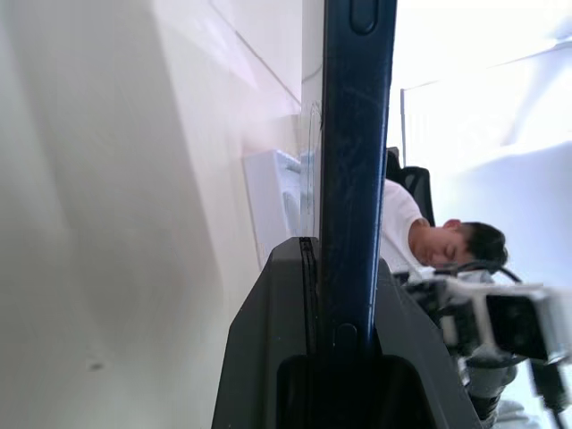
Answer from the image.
1. Would you say the spot at pixel (353, 414) or the spot at pixel (7, 153) is farther from the camera?
the spot at pixel (7, 153)
2. Give an estimate of the distance between the spot at pixel (346, 391) and the spot at pixel (7, 153). I need it in m.
0.119 meters
3. How far do you reckon the spot at pixel (353, 414) is from the spot at pixel (276, 322)? I need it in m.
0.021 meters
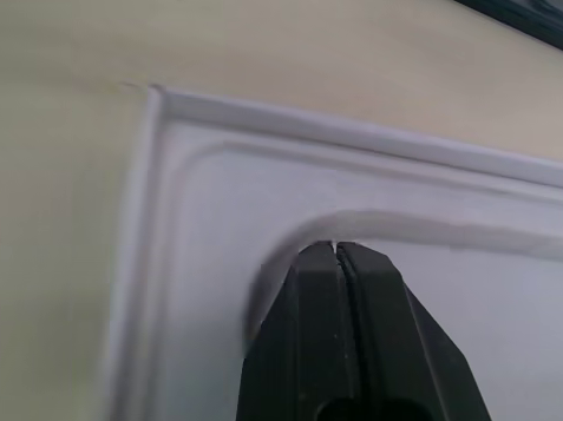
4. Would you say the spot at pixel (529, 243) or the spot at pixel (175, 321) is farther from the camera?
the spot at pixel (529, 243)
5. Give an estimate of the distance between the spot at pixel (175, 321) and the spot at pixel (410, 306). I need it in m.
0.043 meters
6. How far do you reckon the spot at pixel (404, 236) is from the spot at pixel (203, 270)? I need it in m.
0.049 meters
